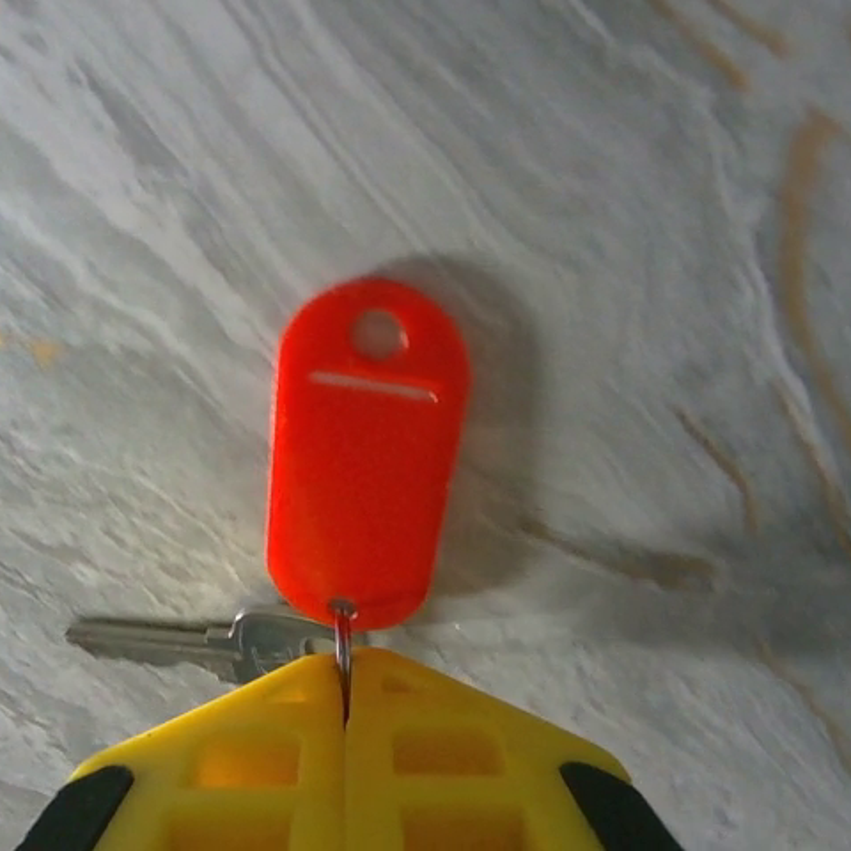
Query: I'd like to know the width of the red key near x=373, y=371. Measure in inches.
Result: It's about 0.8 in across.
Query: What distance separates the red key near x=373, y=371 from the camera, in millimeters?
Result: 77 mm from the camera.
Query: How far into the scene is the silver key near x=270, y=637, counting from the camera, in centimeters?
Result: Its depth is about 10.6 cm.
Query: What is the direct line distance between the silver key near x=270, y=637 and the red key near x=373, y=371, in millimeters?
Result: Somewhere around 50 mm.
